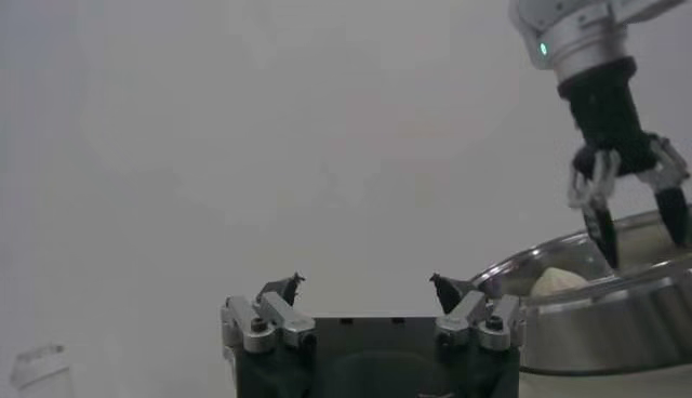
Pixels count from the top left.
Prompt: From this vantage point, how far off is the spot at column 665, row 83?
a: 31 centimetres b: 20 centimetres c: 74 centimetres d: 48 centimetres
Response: c: 74 centimetres

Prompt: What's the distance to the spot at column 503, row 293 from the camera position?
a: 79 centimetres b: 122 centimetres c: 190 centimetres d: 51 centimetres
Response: d: 51 centimetres

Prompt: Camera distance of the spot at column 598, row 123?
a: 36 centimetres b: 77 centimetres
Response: a: 36 centimetres

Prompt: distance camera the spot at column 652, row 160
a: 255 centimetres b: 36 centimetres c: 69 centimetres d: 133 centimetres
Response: b: 36 centimetres

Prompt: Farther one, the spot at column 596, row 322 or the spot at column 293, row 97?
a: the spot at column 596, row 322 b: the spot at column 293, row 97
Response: b: the spot at column 293, row 97

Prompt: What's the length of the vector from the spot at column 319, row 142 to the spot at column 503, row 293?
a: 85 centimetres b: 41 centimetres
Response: b: 41 centimetres

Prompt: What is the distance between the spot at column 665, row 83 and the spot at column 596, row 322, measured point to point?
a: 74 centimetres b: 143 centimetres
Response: a: 74 centimetres

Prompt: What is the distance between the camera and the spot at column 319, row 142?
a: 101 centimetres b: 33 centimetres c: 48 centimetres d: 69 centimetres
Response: d: 69 centimetres

